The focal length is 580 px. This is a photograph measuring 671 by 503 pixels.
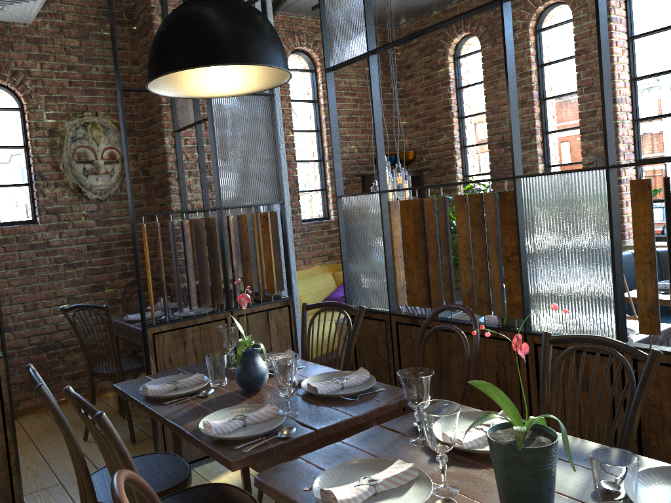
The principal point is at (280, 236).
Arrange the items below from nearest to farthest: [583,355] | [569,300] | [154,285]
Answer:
[583,355] → [569,300] → [154,285]

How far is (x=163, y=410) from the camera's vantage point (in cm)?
202

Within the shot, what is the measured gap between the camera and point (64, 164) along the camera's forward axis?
4.51 metres

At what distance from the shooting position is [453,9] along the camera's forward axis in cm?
591

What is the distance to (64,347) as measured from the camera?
14.9 ft

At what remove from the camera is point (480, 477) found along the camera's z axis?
1336mm

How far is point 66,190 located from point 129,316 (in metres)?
1.31

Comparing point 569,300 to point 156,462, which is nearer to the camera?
point 569,300

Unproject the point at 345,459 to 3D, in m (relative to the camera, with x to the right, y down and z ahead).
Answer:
(0.17, 0.58, 1.50)

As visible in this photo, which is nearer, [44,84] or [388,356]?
[388,356]

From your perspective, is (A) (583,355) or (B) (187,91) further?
(B) (187,91)

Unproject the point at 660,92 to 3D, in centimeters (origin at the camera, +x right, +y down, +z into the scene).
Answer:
(308, -117, 469)

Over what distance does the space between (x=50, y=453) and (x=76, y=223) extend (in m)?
1.77

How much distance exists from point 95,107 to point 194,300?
226 centimetres

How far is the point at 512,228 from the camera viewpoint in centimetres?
223

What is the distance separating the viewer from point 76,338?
4.58 meters

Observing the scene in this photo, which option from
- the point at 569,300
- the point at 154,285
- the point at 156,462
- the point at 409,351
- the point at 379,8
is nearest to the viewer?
the point at 569,300

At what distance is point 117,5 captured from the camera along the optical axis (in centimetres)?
479

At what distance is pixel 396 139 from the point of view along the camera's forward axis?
6.56 metres

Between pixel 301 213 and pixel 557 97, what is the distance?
2.62 meters

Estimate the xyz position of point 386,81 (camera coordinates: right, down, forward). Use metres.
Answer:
(1.19, -1.74, 6.49)

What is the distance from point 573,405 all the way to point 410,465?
1061 millimetres

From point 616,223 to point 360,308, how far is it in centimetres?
112
